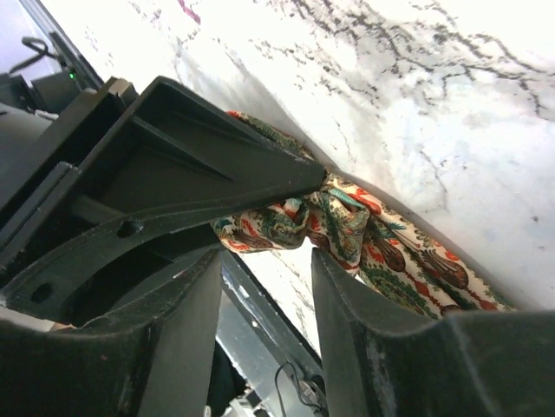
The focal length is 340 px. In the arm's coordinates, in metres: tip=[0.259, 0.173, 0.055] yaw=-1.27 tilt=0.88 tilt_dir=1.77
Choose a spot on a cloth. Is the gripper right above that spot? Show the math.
Cloth: at (405, 265)
Spot straight below the gripper: (283, 243)
Error right in the picture: about 0.046 m
Error up in the picture: about 0.009 m (measured in the arm's xy plane; from this camera angle, the point appears below the landing spot)
Picture right, in the arm's axes = (cos(yaw), sin(yaw)) = (cos(-1.27), sin(-1.27)) = (0.296, -0.955)
Picture up, in the arm's axes = (-sin(yaw), cos(yaw)) = (0.955, 0.296)
Move = error right * picture right + error up * picture up = 0.046 * (0.296, -0.955) + 0.009 * (0.955, 0.296) = (0.022, -0.041) m
Goal = tip + move = (0.259, 0.173) + (0.022, -0.041) = (0.281, 0.132) m
Distance to move = sqrt(0.022^2 + (-0.041)^2) = 0.047 m
Lined up (within 0.02 m)? 0.047 >= 0.02, so no
